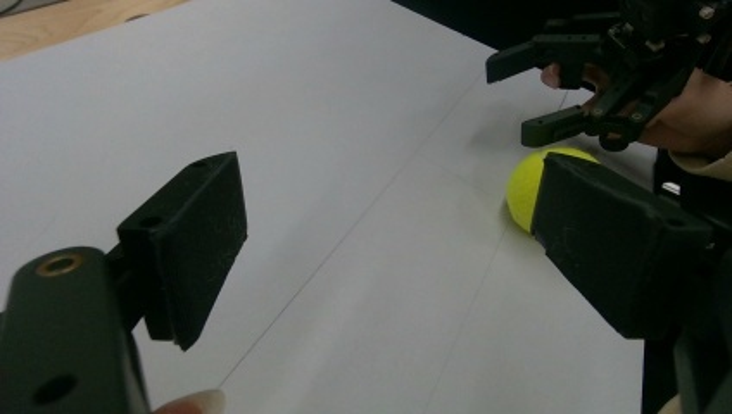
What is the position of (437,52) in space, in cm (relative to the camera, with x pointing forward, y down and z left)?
(44.8, -18.6, -8.6)

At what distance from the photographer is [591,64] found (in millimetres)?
307

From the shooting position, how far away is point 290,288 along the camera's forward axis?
0.723 feet

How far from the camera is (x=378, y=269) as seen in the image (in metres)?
0.24

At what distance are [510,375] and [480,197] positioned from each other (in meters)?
0.14

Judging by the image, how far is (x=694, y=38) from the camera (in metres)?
0.25

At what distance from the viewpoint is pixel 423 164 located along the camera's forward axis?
0.31 metres

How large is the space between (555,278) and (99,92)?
1.214 ft

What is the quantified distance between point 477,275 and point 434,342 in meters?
0.06

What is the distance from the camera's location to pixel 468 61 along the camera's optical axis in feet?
1.48

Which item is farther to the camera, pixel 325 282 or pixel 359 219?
pixel 359 219

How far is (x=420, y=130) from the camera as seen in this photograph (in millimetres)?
343

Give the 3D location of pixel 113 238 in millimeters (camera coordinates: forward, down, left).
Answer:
(216, 18, 147)

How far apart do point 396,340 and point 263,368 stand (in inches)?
2.90

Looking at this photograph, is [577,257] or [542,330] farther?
[542,330]

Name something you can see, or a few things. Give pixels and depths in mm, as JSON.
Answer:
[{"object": "ball", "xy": [529, 185], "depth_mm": 254}]

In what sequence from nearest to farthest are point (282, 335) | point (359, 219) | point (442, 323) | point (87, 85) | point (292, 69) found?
point (282, 335) → point (442, 323) → point (359, 219) → point (87, 85) → point (292, 69)

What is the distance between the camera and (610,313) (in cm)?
7.8
